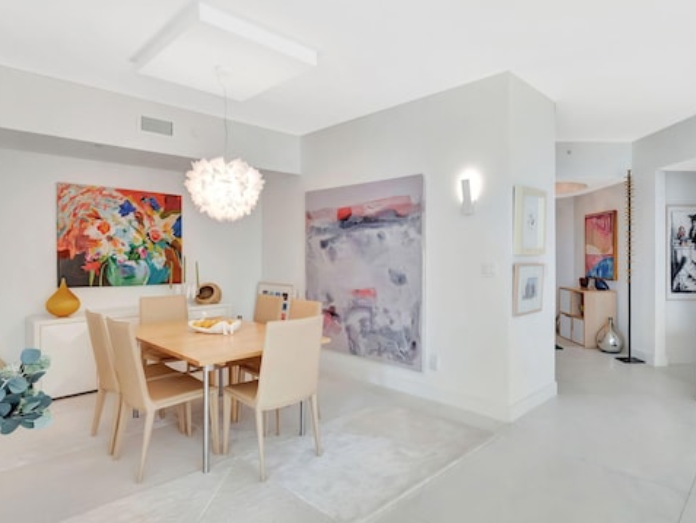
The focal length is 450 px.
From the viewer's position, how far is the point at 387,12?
2.58 meters

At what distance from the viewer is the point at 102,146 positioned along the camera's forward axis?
404cm

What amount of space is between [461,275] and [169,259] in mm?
3248

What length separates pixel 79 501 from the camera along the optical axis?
7.79 ft

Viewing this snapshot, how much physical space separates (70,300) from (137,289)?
2.41ft

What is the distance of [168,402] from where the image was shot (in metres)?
2.73

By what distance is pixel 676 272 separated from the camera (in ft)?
15.8

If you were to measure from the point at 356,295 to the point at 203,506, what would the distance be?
2.53 m

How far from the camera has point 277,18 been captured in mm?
2689

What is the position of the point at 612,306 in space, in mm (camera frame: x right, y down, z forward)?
(3464, 584, 5616)

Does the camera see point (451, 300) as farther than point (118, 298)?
No

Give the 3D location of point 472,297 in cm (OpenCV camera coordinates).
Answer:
(102, 29, 357)

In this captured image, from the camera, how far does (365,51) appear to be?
3073mm

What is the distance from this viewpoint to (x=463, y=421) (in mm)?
3335

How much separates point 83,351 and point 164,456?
1.84m

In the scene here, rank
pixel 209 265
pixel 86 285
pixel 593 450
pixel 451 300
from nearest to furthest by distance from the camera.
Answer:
pixel 593 450 < pixel 451 300 < pixel 86 285 < pixel 209 265

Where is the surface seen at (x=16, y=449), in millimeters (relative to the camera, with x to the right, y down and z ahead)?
(-2154, 1229, 3021)

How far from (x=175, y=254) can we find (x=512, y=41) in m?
3.98

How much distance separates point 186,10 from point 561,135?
406 centimetres

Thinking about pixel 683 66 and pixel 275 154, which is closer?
pixel 683 66

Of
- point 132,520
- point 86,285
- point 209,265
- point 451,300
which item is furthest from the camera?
point 209,265

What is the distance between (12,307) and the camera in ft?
13.8
